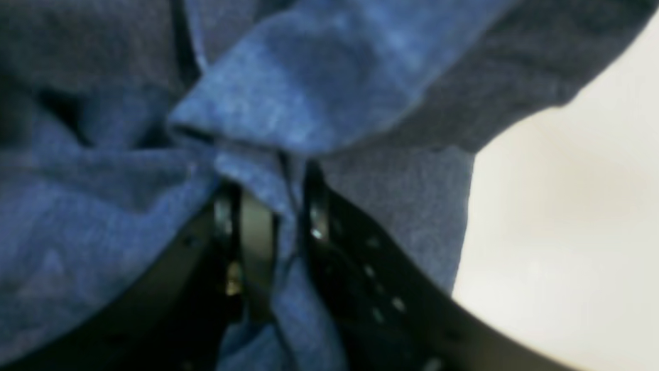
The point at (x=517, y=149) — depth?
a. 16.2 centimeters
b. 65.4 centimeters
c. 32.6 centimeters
a
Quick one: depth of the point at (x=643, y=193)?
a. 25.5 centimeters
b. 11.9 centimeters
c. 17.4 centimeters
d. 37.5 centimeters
c
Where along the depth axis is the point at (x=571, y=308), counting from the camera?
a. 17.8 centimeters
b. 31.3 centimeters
a
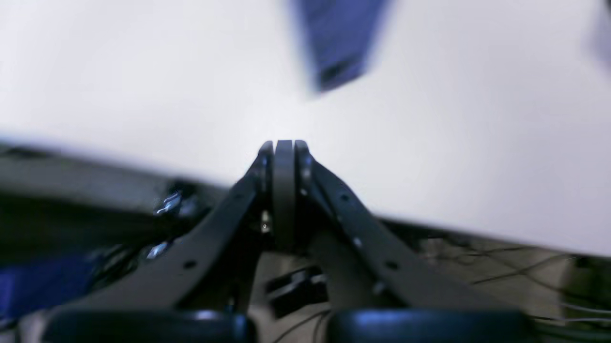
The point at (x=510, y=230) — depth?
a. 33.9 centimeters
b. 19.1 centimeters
b
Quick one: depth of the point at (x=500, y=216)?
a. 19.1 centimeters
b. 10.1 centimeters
a
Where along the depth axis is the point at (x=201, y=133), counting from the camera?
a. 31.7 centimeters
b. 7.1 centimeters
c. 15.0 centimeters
c
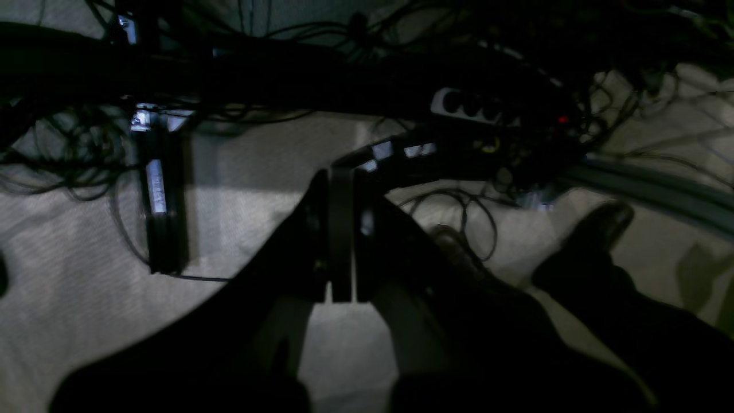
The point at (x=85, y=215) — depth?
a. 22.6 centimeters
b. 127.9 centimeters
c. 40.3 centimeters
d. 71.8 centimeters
a
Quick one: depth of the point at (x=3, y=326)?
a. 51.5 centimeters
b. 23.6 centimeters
b
